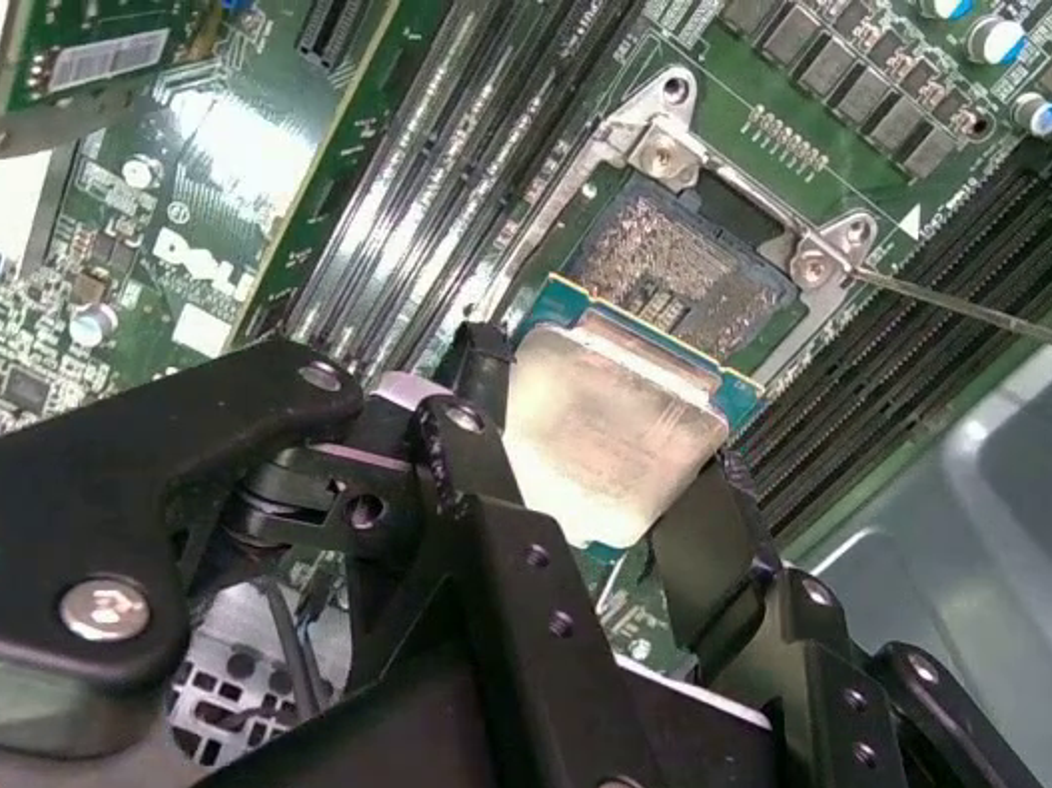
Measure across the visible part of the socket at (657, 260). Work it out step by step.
Actual span: about 5.1 cm
Edge pixels: (595, 220), (763, 328)
Span in the image = sqrt((763 - 595)^2 + (328 - 220)^2) = 200 px
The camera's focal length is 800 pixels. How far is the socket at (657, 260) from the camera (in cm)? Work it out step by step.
Distance = focal length * actual span / span in the image = 800 * 5.1 / 200 = 20.4 cm
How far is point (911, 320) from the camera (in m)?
0.200
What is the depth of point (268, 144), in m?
0.181
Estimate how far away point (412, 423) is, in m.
0.114
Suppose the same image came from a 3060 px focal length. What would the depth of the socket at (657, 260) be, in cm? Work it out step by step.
Distance = focal length * actual span / span in the image = 3060 * 5.1 / 200 = 78.0 cm
